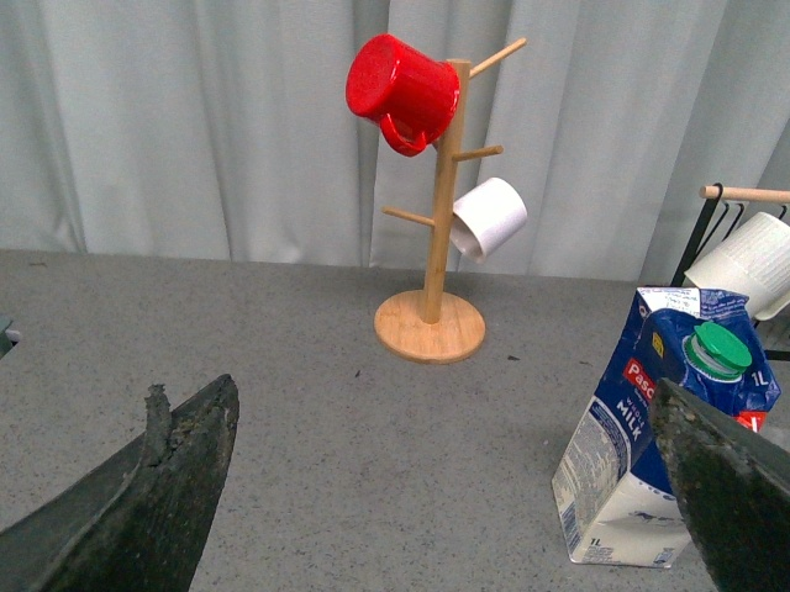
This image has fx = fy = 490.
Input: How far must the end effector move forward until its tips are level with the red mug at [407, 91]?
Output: 0.33 meters.
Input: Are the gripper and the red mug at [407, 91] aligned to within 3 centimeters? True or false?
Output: True.
